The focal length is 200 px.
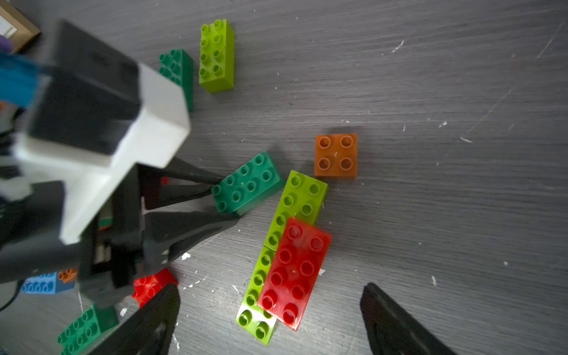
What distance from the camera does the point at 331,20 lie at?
0.643 ft

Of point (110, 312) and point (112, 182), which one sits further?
point (110, 312)

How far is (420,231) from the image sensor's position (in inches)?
5.81

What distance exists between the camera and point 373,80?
17.5cm

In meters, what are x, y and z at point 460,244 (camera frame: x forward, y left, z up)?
(0.139, -0.131, -0.043)

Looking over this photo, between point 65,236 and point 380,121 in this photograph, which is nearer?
point 65,236

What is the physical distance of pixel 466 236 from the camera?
5.44 inches

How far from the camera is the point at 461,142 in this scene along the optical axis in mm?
147

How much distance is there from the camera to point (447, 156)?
148mm

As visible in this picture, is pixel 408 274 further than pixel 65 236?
Yes

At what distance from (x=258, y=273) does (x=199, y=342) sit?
11.6cm

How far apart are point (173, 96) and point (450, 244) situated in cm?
19.4

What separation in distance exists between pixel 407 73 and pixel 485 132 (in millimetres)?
70

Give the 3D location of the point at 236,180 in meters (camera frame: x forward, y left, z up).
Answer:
(0.174, 0.032, -0.001)

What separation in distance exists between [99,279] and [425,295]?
0.205 m

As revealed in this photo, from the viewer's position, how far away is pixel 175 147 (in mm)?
87

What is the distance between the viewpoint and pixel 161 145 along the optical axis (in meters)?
0.085

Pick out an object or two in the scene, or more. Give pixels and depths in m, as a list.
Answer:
- red brick [295,270]: 0.133 m
- small square orange brick [336,155]: 0.157 m
